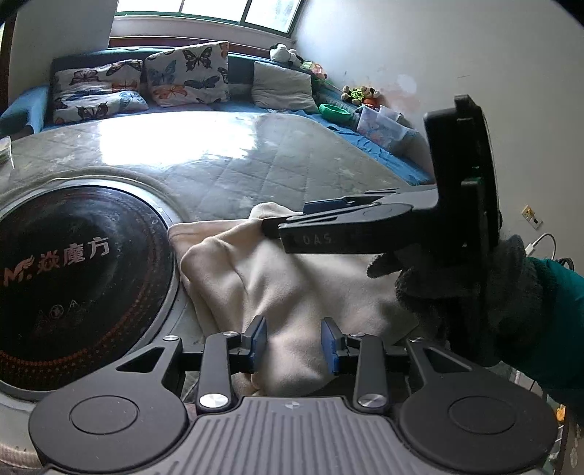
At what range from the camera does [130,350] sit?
0.478 feet

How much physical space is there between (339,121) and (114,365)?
233.9 centimetres

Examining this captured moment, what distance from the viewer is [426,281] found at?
0.157 meters

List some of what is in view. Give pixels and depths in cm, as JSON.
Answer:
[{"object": "cream garment", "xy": [292, 285], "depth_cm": 18.4}, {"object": "round cooktop", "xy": [73, 285], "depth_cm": 15.9}]

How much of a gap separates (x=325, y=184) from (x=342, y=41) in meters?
2.730

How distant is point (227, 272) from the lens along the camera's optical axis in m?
0.194

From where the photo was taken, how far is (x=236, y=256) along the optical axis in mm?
200

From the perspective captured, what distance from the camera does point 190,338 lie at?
0.165 meters

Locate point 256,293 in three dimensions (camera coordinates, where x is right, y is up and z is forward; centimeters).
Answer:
(-2.5, -2.5, 18.2)

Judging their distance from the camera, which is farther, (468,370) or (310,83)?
(310,83)

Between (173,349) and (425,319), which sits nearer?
(173,349)

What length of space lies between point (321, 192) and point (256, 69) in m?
2.077

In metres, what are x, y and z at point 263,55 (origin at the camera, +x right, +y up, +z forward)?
(-0.284, 1.931, 2.056)

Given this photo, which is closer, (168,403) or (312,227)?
(168,403)

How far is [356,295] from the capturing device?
20.2cm

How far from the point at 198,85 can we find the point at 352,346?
2005mm

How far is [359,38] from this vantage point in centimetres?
194.9

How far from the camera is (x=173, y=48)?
1.362 m
